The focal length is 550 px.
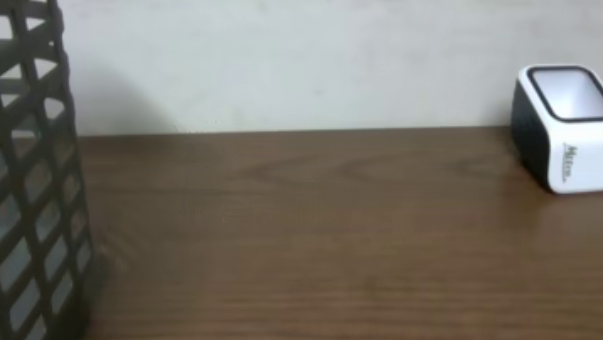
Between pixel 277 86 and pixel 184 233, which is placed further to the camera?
pixel 277 86

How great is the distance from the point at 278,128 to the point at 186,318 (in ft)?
1.022

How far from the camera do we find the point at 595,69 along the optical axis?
59.7cm

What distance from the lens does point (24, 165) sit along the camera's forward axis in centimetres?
27.3

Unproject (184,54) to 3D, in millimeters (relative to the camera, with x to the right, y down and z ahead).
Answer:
(-119, -120, 609)

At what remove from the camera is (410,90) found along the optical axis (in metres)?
0.616

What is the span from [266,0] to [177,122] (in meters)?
0.168

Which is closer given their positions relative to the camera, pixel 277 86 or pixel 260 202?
pixel 260 202

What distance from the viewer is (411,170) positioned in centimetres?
53.7

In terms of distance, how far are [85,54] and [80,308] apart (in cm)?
34.0

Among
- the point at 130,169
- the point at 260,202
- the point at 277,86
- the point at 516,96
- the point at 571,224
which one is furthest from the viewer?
the point at 277,86

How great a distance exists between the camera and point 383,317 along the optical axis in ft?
1.163

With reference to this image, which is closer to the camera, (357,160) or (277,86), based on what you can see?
(357,160)

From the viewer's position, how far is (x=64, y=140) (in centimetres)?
32.4

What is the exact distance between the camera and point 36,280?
0.287m

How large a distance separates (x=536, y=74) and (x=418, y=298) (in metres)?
0.281

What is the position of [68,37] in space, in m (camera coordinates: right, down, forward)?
(-0.231, -0.132, 0.606)

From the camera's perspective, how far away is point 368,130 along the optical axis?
2.075 feet

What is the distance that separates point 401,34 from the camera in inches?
23.21

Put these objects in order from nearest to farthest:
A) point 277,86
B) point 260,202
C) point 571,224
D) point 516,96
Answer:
1. point 571,224
2. point 260,202
3. point 516,96
4. point 277,86

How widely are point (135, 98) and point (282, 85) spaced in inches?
6.22

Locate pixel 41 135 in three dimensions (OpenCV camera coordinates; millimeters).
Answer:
(-126, -16, 293)
